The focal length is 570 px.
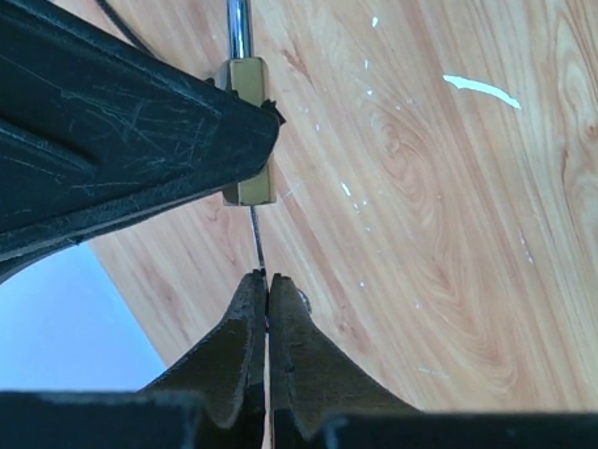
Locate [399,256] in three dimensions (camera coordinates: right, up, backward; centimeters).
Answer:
(5.6, -1.8, -32.1)

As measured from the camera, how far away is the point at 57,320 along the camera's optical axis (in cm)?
70.5

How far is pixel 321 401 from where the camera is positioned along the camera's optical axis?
0.071 meters

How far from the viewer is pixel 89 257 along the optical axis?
0.732m

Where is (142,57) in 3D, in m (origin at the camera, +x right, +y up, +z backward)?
(-0.030, 0.032, -0.106)

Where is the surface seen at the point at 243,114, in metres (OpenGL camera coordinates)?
(-0.011, 0.022, -0.111)

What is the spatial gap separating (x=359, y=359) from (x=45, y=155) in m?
0.339

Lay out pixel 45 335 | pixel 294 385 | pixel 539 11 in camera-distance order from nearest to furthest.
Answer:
pixel 294 385
pixel 539 11
pixel 45 335

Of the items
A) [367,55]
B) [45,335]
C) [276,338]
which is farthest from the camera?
[45,335]

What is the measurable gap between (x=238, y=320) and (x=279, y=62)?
220 mm

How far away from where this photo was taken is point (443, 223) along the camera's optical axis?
0.284 metres

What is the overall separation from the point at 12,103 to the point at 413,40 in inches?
6.99

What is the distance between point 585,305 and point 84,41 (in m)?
0.236

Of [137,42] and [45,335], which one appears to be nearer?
[137,42]

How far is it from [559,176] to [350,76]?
0.104m

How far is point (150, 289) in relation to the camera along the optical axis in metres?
0.646

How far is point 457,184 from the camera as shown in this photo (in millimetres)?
266

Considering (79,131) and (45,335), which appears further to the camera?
(45,335)

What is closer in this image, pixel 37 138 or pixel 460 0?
pixel 37 138

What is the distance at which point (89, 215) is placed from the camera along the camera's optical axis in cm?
10.5

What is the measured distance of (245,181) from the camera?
4.63 inches

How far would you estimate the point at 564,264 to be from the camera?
250 mm

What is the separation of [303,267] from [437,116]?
0.173 metres
